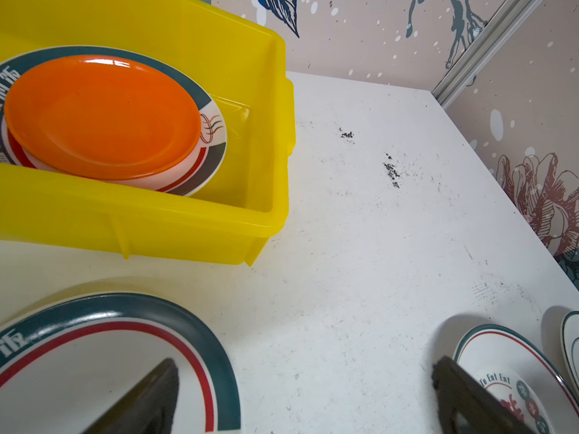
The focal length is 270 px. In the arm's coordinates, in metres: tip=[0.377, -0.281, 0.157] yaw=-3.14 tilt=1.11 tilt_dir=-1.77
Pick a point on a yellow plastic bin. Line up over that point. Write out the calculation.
Yellow plastic bin: at (208, 223)
Spot straight below the gripper: (236, 396)
Gap right in the picture ≈ -0.042 m
Gap up in the picture ≈ 0.081 m
Picture right, in the arm's axes = (cos(yaw), sin(yaw)) = (cos(-3.14), sin(-3.14)) = (-1.000, -0.002)
Picture up, in the arm's axes = (-sin(yaw), cos(yaw)) = (0.002, -1.000)
Move = gap right × picture right + gap up × picture up = -0.042 × (-1.000, -0.002) + 0.081 × (0.002, -1.000) = (0.042, -0.081) m
New position = tip + move = (0.377, -0.281) + (0.042, -0.081) = (0.419, -0.362) m
Length of the move = √(0.042² + (-0.081)²) = 0.091 m
Lined up already (within 0.02 m)? 0.091 ≥ 0.02, so no
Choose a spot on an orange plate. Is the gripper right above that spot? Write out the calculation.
Orange plate: at (101, 115)
Spot straight below the gripper: (236, 396)
Gap right in the picture ≈ -0.157 m
Gap up in the picture ≈ 0.206 m
Picture right, in the arm's axes = (cos(yaw), sin(yaw)) = (cos(-3.14), sin(-3.14)) = (-1.000, -0.002)
Picture up, in the arm's axes = (-sin(yaw), cos(yaw)) = (0.002, -1.000)
Move = gap right × picture right + gap up × picture up = -0.157 × (-1.000, -0.002) + 0.206 × (0.002, -1.000) = (0.157, -0.206) m
New position = tip + move = (0.377, -0.281) + (0.157, -0.206) = (0.534, -0.487) m
Length of the move = √(0.157² + (-0.206)²) = 0.259 m
Lined up (within 0.02 m)? 0.259 ≥ 0.02, so no
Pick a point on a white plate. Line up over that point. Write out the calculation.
White plate: at (496, 354)
Spot straight below the gripper: (236, 396)
Gap right in the picture ≈ 0.305 m
Gap up in the picture ≈ 0.043 m
Picture right, in the arm's axes = (cos(yaw), sin(yaw)) = (cos(-3.14), sin(-3.14)) = (-1.000, -0.002)
Picture up, in the arm's axes = (-sin(yaw), cos(yaw)) = (0.002, -1.000)
Move = gap right × picture right + gap up × picture up = 0.305 × (-1.000, -0.002) + 0.043 × (0.002, -1.000) = (-0.305, -0.044) m
New position = tip + move = (0.377, -0.281) + (-0.305, -0.044) = (0.072, -0.325) m
Length of the move = √((-0.305)² + (-0.044)²) = 0.308 m
Lined up already (within 0.02 m)? 0.308 ≥ 0.02, so no
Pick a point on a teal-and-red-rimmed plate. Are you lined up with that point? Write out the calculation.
Teal-and-red-rimmed plate: at (1, 148)
Spot straight below the gripper: (236, 396)
Gap right in the picture ≈ -0.205 m
Gap up in the picture ≈ 0.151 m
Picture right, in the arm's axes = (cos(yaw), sin(yaw)) = (cos(-3.14), sin(-3.14)) = (-1.000, -0.002)
Picture up, in the arm's axes = (-sin(yaw), cos(yaw)) = (0.002, -1.000)
Move = gap right × picture right + gap up × picture up = -0.205 × (-1.000, -0.002) + 0.151 × (0.002, -1.000) = (0.205, -0.151) m
New position = tip + move = (0.377, -0.281) + (0.205, -0.151) = (0.582, -0.432) m
Length of the move = √(0.205² + (-0.151)²) = 0.255 m
Lined up (within 0.02 m)? 0.255 ≥ 0.02, so no
